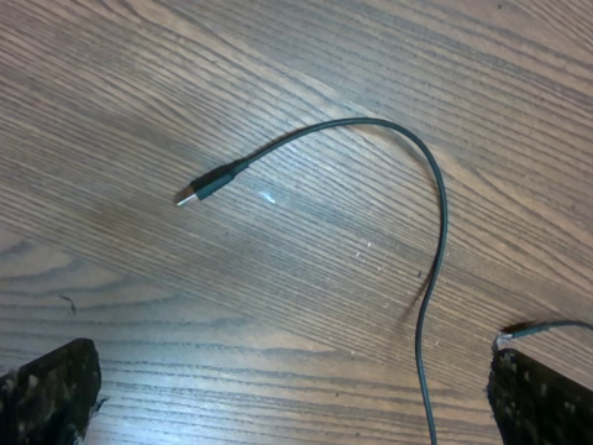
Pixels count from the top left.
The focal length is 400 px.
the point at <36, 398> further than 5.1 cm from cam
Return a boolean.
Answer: True
